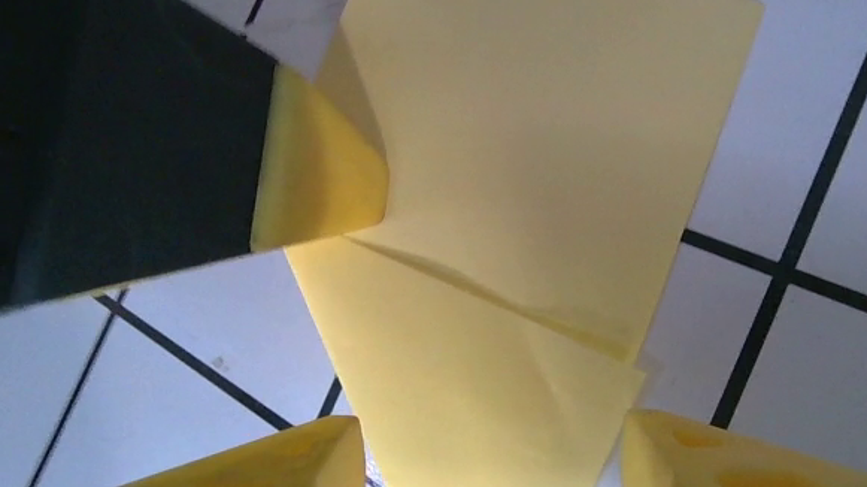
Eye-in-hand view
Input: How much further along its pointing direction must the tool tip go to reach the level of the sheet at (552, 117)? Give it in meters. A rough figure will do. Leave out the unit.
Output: 0.10
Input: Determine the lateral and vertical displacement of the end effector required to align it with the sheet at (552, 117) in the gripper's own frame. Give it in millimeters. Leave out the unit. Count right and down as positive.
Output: (19, -25)
